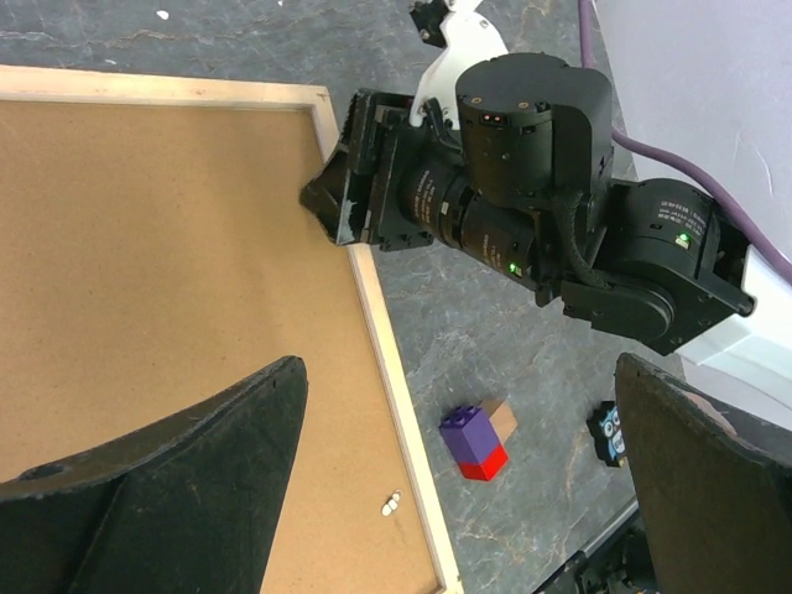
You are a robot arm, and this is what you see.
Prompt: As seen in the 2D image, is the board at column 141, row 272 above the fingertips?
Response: yes

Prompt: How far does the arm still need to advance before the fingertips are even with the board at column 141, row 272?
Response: about 14.1 cm

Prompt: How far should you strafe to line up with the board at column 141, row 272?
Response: 19.6 cm left

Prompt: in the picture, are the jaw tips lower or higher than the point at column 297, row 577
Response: higher

